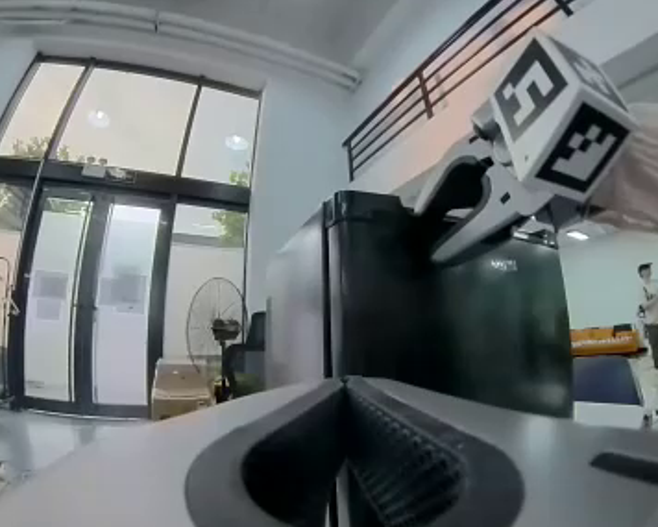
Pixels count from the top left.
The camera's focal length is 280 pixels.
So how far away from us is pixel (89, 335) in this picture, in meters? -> 2.61 metres.
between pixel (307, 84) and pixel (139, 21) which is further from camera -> Pixel (307, 84).
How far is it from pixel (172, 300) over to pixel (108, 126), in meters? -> 2.55 metres.
